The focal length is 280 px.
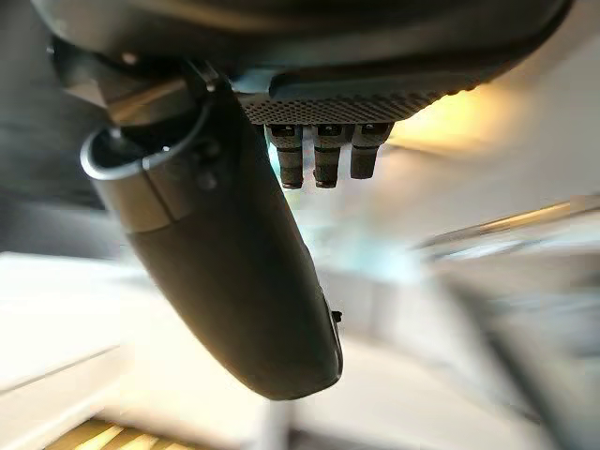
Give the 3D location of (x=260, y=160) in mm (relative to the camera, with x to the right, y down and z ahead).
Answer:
(-8, -16, 60)

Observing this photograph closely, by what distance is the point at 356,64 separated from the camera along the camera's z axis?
0.159 ft

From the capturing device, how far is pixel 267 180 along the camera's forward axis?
0.203 ft

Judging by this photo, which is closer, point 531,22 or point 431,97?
point 531,22

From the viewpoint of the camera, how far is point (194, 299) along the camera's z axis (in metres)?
0.065

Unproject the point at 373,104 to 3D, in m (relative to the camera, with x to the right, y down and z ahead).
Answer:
(0.018, -0.032, 0.069)

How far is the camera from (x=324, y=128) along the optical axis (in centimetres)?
11.8

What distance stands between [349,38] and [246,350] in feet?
0.235

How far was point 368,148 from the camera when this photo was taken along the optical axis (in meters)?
0.143

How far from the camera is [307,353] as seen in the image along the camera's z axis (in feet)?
0.273

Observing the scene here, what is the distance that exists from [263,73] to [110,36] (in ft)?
0.078

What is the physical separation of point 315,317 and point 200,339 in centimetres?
3.2

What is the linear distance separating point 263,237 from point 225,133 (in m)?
0.022

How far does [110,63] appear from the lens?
0.147ft

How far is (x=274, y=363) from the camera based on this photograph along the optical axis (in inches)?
3.12

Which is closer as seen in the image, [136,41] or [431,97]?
[136,41]

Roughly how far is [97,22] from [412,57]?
48 millimetres

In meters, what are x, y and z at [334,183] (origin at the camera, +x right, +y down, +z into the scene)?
(0.021, -0.031, 0.169)

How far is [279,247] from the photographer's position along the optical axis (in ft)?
0.215

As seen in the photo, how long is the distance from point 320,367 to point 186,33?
89mm
